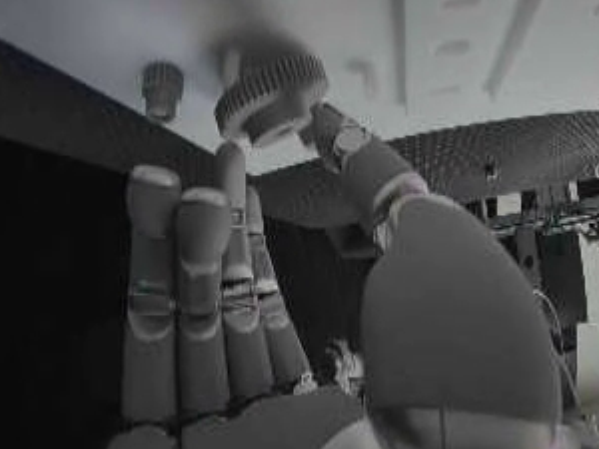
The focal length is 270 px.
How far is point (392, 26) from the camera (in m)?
0.113
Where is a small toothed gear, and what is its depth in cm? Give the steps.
Pixel: (160, 80)
Endpoints: (162, 62), (162, 122)
Apparent span = 122 - 62 = 60 px
Physical span ~ 2.6 cm
Distance from the camera = focal length * physical span / apparent span = 270 * 2.6 / 60 = 11.7 cm
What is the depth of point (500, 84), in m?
0.151
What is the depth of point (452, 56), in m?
0.126
